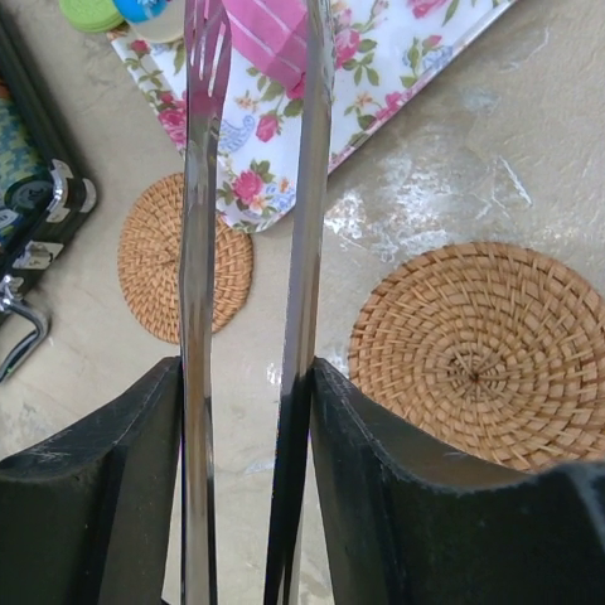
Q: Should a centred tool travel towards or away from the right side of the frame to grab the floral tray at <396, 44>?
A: towards
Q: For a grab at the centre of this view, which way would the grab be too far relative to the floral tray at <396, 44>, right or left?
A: left
